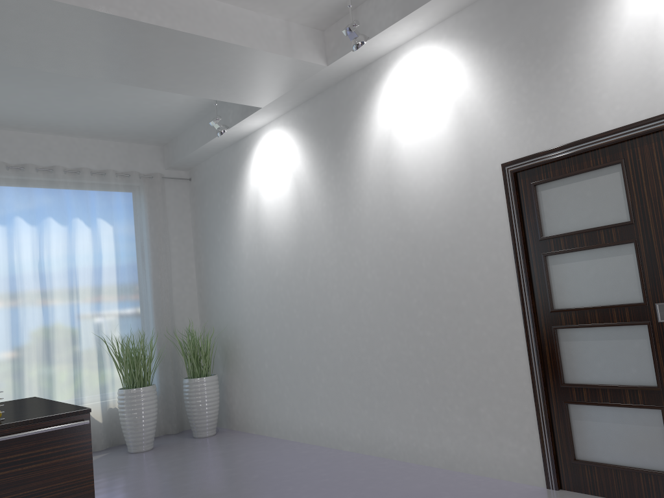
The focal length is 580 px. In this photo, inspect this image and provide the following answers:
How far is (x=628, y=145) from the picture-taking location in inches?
125

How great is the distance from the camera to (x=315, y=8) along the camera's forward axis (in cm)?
435

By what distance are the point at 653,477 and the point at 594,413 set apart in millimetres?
426

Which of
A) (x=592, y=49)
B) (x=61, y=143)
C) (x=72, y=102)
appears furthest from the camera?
(x=61, y=143)

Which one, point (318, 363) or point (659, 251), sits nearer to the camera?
point (659, 251)

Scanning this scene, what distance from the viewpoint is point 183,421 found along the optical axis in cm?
682

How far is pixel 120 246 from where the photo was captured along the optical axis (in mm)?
6620

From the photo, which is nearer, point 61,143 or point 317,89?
point 317,89

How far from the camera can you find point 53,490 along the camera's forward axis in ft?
9.28

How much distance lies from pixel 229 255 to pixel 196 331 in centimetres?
122

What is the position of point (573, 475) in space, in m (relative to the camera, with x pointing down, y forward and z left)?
(1.36, 3.44, -1.45)

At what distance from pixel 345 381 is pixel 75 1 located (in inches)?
138

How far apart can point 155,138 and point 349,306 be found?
350cm

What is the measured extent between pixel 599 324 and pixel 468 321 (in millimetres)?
914

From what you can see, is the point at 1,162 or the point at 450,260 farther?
the point at 1,162

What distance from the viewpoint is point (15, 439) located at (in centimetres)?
276

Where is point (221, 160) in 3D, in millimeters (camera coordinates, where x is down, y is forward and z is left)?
(-1032, 6706, 1289)

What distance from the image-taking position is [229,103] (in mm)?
5944

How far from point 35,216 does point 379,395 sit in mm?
4089

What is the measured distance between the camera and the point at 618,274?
324cm

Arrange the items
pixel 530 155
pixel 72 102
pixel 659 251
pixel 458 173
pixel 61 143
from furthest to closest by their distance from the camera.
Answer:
pixel 61 143
pixel 72 102
pixel 458 173
pixel 530 155
pixel 659 251

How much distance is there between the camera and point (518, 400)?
12.1ft

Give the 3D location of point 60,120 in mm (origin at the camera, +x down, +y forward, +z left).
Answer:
(-1349, 6025, 2843)
